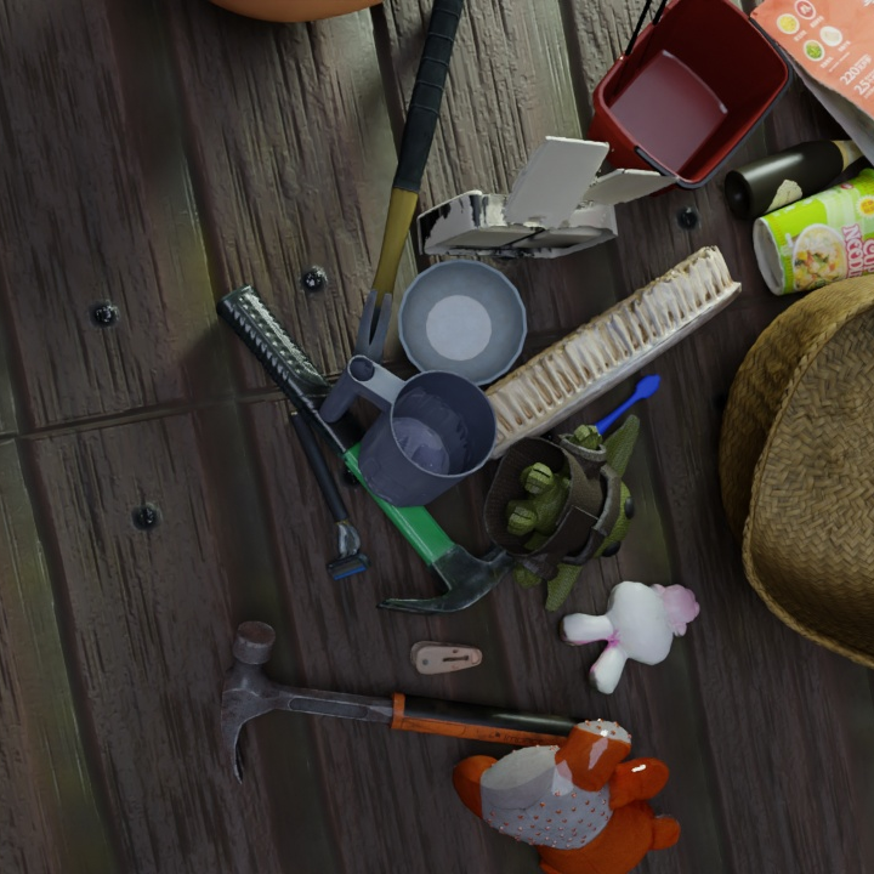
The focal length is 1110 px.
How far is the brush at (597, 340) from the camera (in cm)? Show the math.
Edges: (491, 452), (741, 285)
Physical size across the view ≈ 25.3 cm
Apparent size = √((741 - 491)² + (452 - 285)²) = 301 px
Depth = focal length · physical size / apparent size = 1110 · 25.3 / 301 = 93.3 cm
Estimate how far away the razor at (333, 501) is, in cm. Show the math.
Edges: (296, 412), (351, 576)
Physical size across the view ≈ 14.4 cm
Apparent size = √((351 - 296)² + (576 - 412)²) = 173 px
Depth = focal length · physical size / apparent size = 1110 · 14.4 / 173 = 92.4 cm
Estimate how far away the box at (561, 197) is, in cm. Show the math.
Edges: (420, 246), (674, 179)
Physical size across the view ≈ 20.4 cm
Apparent size = √((674 - 420)² + (246 - 179)²) = 263 px
Depth = focal length · physical size / apparent size = 1110 · 20.4 / 263 = 86.1 cm
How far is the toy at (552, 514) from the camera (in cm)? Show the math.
Edges: (556, 436), (556, 610)
Physical size across the view ≈ 14.1 cm
Apparent size = 610 - 436 = 174 px
Depth = focal length · physical size / apparent size = 1110 · 14.1 / 174 = 89.9 cm
